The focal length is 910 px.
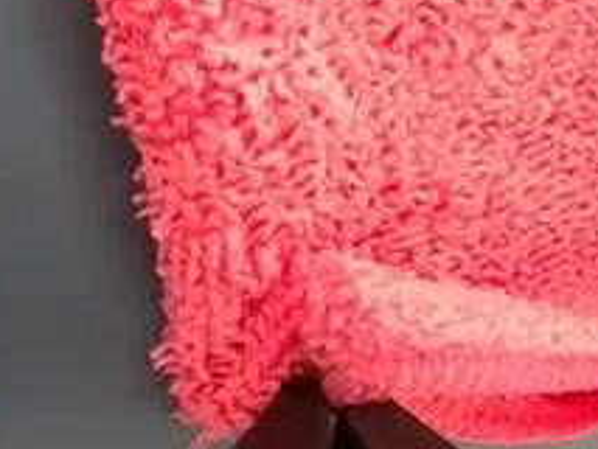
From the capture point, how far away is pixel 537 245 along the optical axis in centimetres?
14.1

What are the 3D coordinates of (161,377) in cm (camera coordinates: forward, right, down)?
(11.6, -1.8, 2.0)

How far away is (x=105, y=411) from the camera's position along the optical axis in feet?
0.367

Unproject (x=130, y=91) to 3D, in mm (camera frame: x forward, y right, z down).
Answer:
(104, -19, -15)

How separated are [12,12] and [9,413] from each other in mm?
46

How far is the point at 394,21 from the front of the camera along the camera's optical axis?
12.1 centimetres

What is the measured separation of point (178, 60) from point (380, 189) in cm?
3.4

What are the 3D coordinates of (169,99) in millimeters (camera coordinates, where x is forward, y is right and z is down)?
(105, -15, -14)

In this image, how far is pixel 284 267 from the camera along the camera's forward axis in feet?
0.378

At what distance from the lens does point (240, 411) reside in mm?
117

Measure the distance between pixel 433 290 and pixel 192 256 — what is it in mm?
36

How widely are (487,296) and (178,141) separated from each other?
54 mm

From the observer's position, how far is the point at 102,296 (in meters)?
0.108

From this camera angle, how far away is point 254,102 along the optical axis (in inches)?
4.32

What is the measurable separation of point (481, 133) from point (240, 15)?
43 mm

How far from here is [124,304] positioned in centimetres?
11.0

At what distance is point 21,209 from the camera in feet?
0.326

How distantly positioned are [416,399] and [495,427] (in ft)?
0.065

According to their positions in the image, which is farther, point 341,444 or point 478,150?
point 478,150
